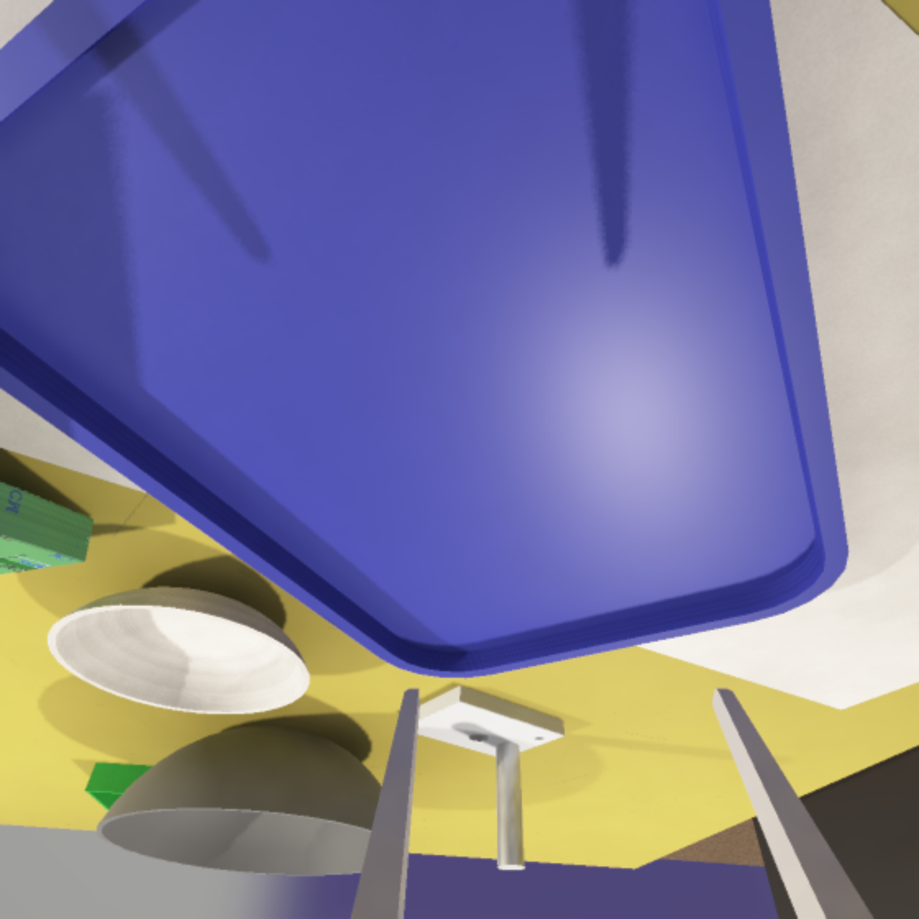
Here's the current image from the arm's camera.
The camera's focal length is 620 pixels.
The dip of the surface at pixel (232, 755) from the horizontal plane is 52 degrees.
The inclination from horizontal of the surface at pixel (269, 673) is 42 degrees.
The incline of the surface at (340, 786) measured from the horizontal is 61 degrees.
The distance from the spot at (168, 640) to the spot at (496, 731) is 0.189 m.
